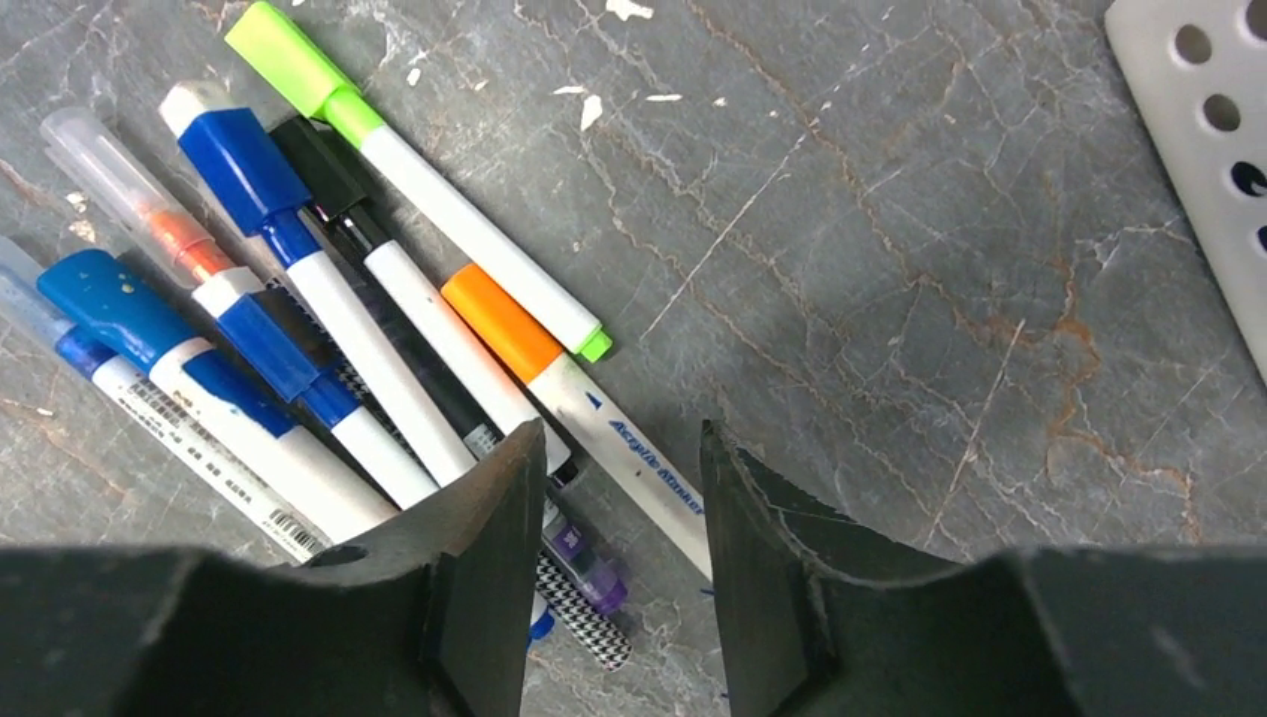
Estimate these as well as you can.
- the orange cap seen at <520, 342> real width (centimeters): 1
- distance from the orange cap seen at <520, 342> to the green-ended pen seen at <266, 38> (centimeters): 8
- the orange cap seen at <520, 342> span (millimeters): 29
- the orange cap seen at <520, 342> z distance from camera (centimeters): 15
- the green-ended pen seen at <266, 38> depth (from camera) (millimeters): 138
